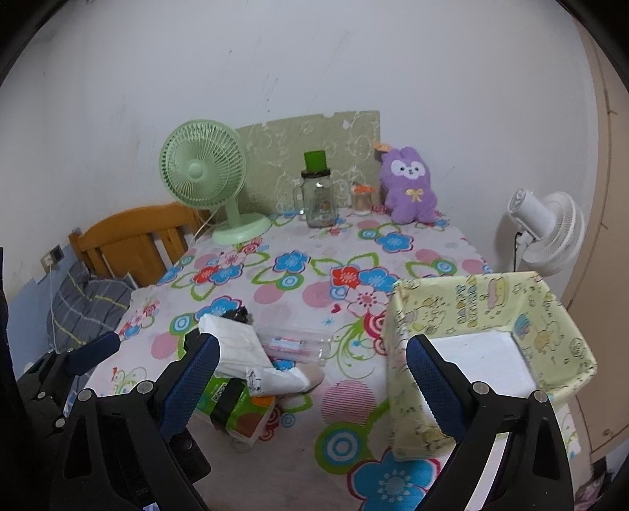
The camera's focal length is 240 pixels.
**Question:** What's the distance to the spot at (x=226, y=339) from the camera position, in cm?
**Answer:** 22.7 centimetres

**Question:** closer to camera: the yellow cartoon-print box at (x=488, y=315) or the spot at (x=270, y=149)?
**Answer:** The yellow cartoon-print box at (x=488, y=315)

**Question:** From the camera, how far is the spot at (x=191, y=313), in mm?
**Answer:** 378 millimetres

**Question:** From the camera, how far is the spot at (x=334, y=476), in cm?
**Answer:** 15.8 centimetres

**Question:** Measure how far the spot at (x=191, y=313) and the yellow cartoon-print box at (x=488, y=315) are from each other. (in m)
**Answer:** 0.443 metres

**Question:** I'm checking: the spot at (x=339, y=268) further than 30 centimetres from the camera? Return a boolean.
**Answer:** True

